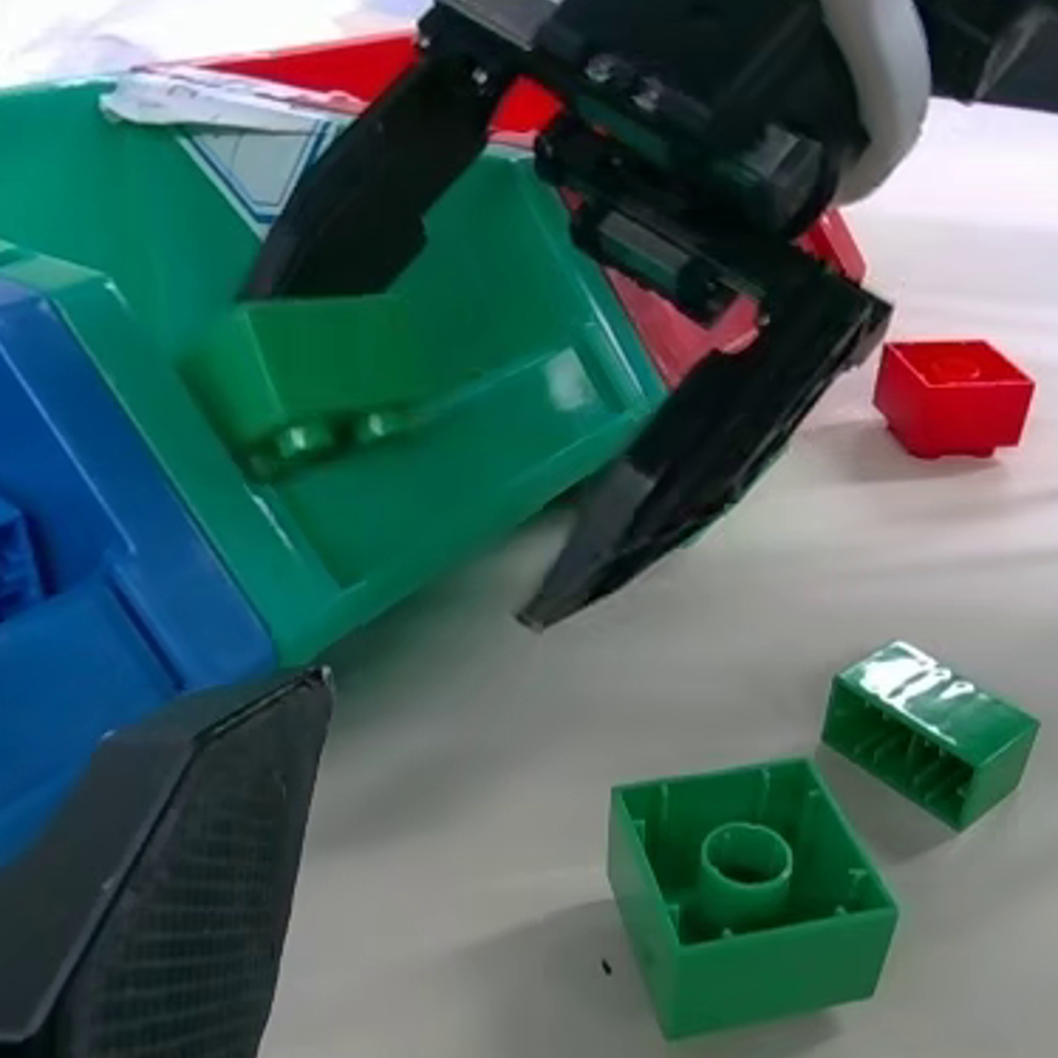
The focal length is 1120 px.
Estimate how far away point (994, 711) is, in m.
0.196
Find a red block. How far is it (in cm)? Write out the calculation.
Position in the image: (951, 391)
Opposite edges: (875, 400), (1031, 400)
Apparent span = 1031 − 875 = 156 px
Physical span ≈ 4.2 cm
Distance = focal length × physical span / apparent span = 1120 × 4.2 / 156 = 30.2 cm
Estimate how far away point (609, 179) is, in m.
0.214
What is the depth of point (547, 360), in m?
0.229
